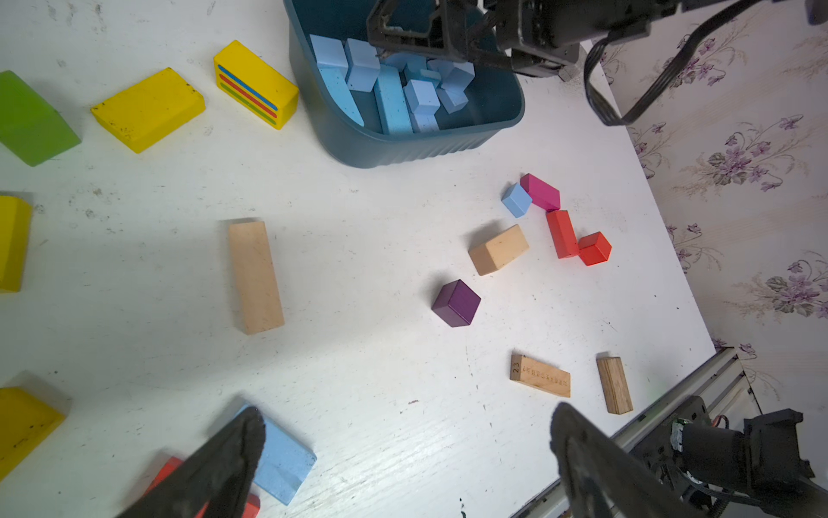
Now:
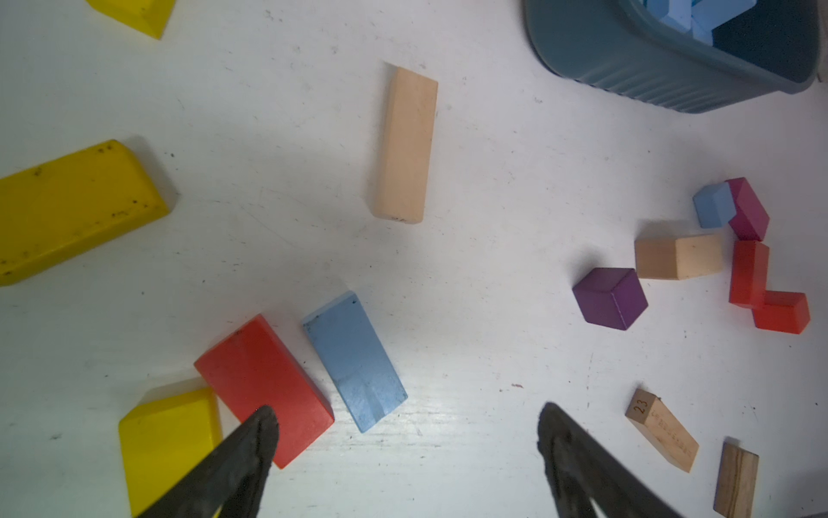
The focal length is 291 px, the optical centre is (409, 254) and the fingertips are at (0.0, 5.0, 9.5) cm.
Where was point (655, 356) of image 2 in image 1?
[517, 324]
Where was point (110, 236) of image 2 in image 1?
[16, 462]
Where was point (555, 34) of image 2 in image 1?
[344, 150]
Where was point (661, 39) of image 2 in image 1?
[402, 141]
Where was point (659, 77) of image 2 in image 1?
[425, 149]
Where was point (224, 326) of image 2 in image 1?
[141, 482]
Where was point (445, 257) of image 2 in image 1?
[318, 336]
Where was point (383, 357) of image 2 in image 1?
[285, 438]
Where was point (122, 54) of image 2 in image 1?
out of view
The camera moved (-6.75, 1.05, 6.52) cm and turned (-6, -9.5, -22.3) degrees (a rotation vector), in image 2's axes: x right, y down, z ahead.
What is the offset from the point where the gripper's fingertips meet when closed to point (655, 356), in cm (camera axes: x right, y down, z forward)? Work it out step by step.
Same point in image 1: (517, 324)
Lens distortion: small
With the camera's turn undone = (517, 324) rotated by (6, 9.5, 22.3) degrees = (539, 343)
Shift in x = 539 - 655 = -116 px
Pixels from centre = 539 - 409 = 130 px
Depth = (focal length * move right - pixels from centre * move ahead) / shift = (291 * (-6.75) - 130 * 6.52) / (-116) = (-1964.25 - 847.6) / (-116) = -2811.85 / (-116) = 24.2 cm
Right of the camera ≈ 20.5 cm
Down from the camera ≈ 8.0 cm
From the fingertips = (right, down, depth) - fingertips = (20.5, 8.0, 24.2) - (0.0, 5.0, 9.5) = (20.5, 3.0, 14.7) cm
Between the fingers? no
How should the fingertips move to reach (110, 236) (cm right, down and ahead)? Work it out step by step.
Same point in image 1: (16, 462)
Lens distortion: small, but non-square pixels can throw off triangulation
Estimated depth ≈ 11.7 cm
Right of the camera = (x - centre x) * depth / focal length = (110 - 409) * 11.7 / 291 = -12.0 cm
Down from the camera = (y - centre y) * depth / focal length = (236 - 254) * 11.7 / 291 = -0.7 cm
From the fingertips = (right, down, depth) - fingertips = (-12.0, -0.7, 11.7) - (0.0, 5.0, 9.5) = (-12.0, -5.7, 2.2) cm
Between the fingers? no
